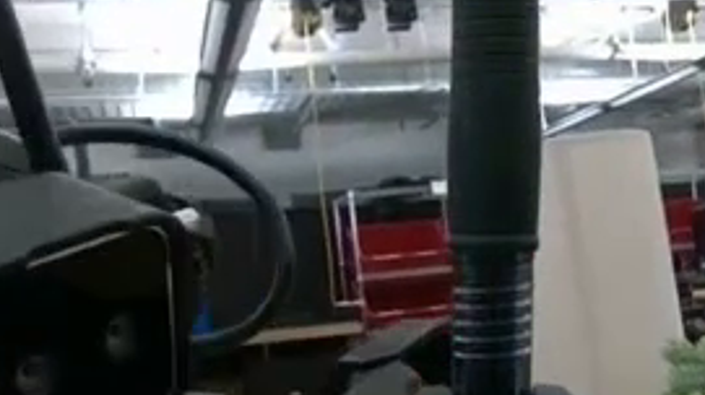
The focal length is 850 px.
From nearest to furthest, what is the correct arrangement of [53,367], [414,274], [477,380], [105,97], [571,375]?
[477,380] < [53,367] < [571,375] < [414,274] < [105,97]

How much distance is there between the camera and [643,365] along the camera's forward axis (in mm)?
530

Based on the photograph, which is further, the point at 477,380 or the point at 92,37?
the point at 92,37

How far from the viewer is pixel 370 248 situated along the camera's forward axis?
415.4cm

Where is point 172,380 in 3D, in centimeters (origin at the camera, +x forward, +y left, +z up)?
(17.7, 3.8, -3.9)

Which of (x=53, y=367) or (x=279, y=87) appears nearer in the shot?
(x=53, y=367)

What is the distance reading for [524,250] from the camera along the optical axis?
0.097 meters

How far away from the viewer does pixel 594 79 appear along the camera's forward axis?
5.049m

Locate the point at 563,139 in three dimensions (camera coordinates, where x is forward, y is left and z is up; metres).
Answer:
(0.548, -0.138, 0.038)

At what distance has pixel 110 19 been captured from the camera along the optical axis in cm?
421.7

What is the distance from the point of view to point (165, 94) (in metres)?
4.836

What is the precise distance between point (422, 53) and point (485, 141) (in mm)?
4860

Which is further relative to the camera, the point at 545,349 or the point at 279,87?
the point at 279,87

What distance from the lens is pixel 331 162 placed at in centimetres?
476.3

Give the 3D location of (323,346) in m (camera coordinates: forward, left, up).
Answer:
(3.836, 0.127, -0.692)

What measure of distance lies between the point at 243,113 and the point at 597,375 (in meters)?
4.431

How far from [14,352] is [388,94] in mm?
4735

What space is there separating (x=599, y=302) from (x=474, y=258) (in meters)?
0.470

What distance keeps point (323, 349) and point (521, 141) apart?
3.810 meters

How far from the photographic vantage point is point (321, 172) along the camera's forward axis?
15.573 ft

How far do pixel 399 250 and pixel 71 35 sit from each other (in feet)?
6.373

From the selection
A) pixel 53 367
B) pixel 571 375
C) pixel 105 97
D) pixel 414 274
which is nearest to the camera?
pixel 53 367

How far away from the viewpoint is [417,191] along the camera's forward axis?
4.741 m
